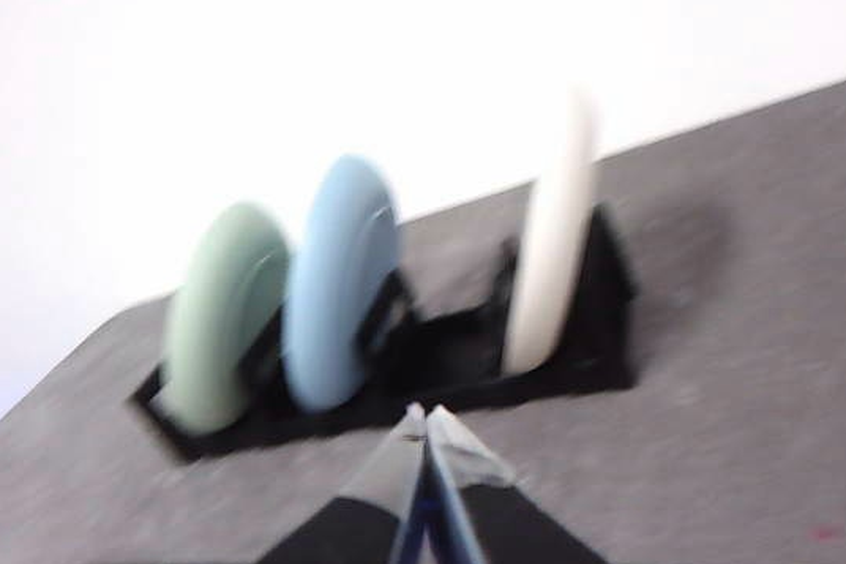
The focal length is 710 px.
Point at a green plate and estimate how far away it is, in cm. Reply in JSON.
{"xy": [223, 313], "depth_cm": 52.1}
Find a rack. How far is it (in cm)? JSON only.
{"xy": [431, 367], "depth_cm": 56.6}
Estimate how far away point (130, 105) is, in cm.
87.9
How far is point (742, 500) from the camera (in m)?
0.35
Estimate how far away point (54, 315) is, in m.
1.10
